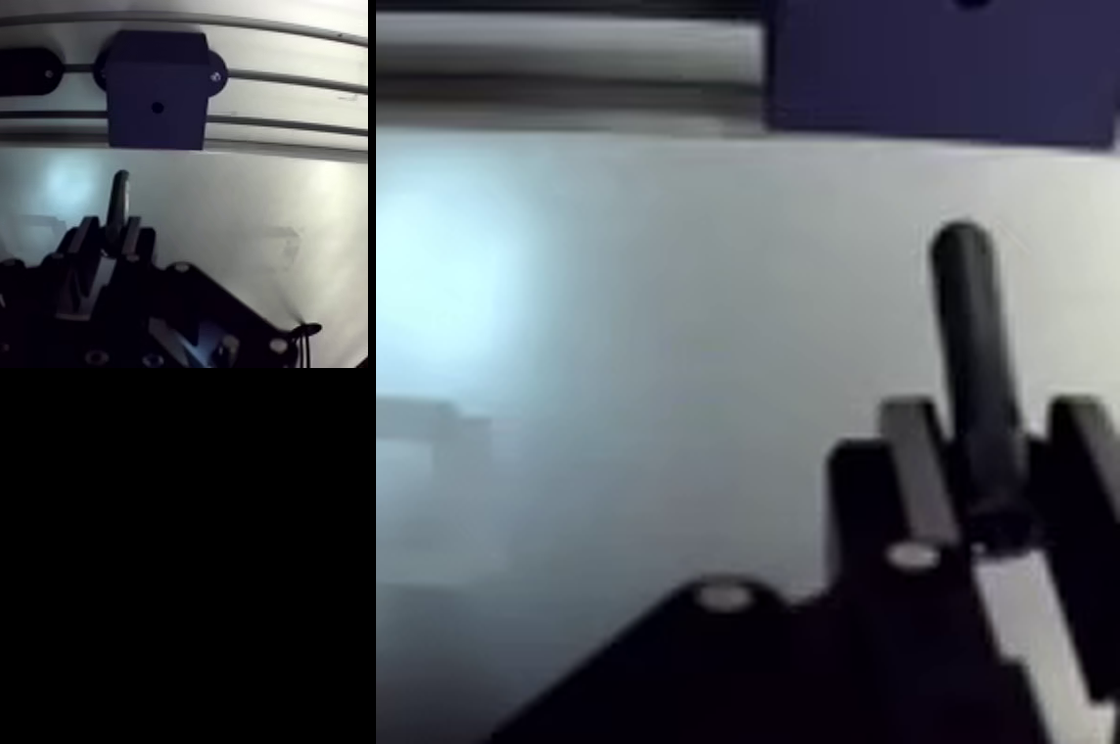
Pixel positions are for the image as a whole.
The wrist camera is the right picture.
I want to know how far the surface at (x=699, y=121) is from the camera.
366 millimeters

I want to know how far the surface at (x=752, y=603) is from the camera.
130 millimeters

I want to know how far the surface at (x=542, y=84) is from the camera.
366 millimeters

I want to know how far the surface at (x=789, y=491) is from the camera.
471 millimeters

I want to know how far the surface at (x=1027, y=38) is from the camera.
277 millimeters

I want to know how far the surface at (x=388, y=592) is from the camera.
510 millimeters

